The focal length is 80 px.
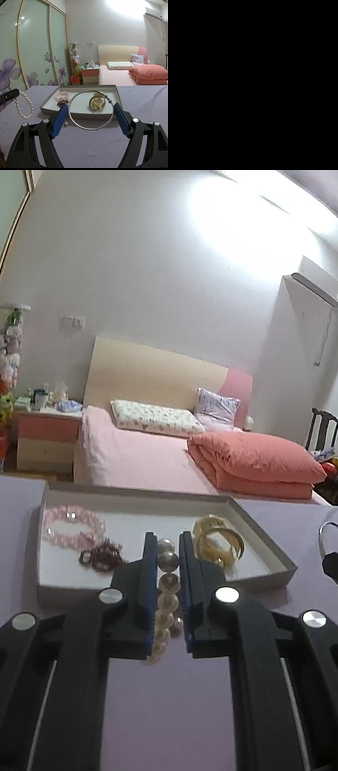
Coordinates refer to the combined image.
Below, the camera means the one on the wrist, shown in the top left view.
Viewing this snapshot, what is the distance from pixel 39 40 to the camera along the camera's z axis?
3.659 ft

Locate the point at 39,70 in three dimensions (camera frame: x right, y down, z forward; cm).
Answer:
(-76.3, -23.1, 121.0)

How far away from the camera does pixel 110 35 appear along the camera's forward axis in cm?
183.3

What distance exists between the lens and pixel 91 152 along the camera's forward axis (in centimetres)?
14.9

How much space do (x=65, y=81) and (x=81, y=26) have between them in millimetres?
1658

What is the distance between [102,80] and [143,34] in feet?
6.612

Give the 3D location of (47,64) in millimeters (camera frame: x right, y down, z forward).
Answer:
(-714, -373, 1418)

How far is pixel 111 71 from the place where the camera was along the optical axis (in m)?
1.680

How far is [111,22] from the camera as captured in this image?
1654mm

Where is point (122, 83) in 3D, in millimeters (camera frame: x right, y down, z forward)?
(595, -5, 1123)

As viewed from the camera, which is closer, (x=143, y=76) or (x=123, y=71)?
(x=143, y=76)

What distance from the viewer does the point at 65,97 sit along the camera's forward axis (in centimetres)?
39.9

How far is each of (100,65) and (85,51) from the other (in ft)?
1.982

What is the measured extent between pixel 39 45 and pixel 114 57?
1.841 meters

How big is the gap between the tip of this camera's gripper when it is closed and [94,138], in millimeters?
136

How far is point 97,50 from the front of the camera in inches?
82.82

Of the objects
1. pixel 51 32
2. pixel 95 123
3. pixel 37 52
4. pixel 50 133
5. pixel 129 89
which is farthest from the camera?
pixel 51 32

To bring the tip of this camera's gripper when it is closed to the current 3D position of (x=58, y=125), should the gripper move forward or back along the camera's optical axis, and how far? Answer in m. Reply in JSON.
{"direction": "back", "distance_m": 0.048}

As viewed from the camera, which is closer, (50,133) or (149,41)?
(50,133)

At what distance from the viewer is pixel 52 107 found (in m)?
0.350

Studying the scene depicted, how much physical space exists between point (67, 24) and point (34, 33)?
1.435 meters

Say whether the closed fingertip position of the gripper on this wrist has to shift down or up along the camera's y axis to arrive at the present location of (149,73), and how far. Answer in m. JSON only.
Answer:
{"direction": "up", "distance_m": 0.197}

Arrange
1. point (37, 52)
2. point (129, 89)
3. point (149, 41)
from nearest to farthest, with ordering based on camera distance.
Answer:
1. point (129, 89)
2. point (37, 52)
3. point (149, 41)

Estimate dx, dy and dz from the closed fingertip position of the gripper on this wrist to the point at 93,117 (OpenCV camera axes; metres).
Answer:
(0.017, 0.077, 0.120)

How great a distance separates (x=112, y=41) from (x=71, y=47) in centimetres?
118.1

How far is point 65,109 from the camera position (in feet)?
0.371

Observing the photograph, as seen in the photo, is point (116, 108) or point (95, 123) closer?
point (116, 108)
